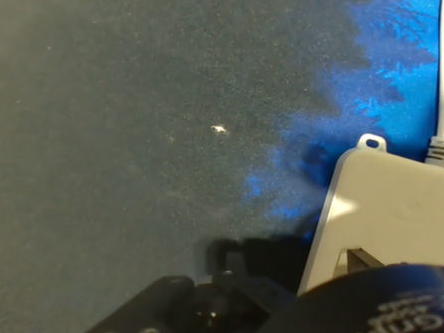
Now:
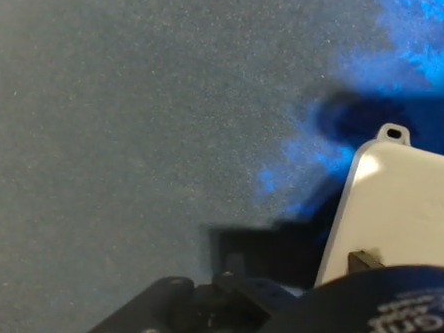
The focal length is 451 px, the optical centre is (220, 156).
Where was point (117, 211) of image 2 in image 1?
[111, 214]
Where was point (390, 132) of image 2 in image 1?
[369, 142]
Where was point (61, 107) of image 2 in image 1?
[61, 114]
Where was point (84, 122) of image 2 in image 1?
[83, 129]
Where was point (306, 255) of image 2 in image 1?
[290, 257]
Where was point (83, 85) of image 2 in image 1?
[83, 94]
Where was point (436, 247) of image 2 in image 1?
[410, 245]
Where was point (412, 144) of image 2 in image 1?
[389, 152]
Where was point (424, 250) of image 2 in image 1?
[399, 248]
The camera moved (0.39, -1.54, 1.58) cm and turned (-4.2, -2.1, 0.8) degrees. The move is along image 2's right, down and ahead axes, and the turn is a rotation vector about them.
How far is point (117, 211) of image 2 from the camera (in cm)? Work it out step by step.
Same point in image 1: (111, 214)
Lens distortion: small
Without the rotation = (111, 214) rotated by (4.2, 2.1, -0.8) degrees = (130, 182)
Disparity in y = 182 − 211 = -29 px
Pixels from centre = 182 − 156 = 26 px
Depth = (focal length × move down − pixels from centre × move ahead) ÷ disparity = (451 × (-1.54) − 26 × 1.58) ÷ (-29) = (-694.54 − 41.08) ÷ (-29) = -735.62 ÷ (-29) = 25.4 cm
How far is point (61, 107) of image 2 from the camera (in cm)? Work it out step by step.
Same point in image 1: (61, 114)
Lens distortion: small
Without the rotation = (61, 114) rotated by (4.2, 2.1, -0.8) degrees = (77, 83)
Disparity in y = 83 − 107 = -24 px
Pixels from centre = 83 − 156 = -73 px
Depth = (focal length × move down − pixels from centre × move ahead) ÷ disparity = (451 × (-1.54) − (-73) × 1.58) ÷ (-24) = (-694.54 − (-115.34)) ÷ (-24) = -579.2 ÷ (-24) = 24.1 cm
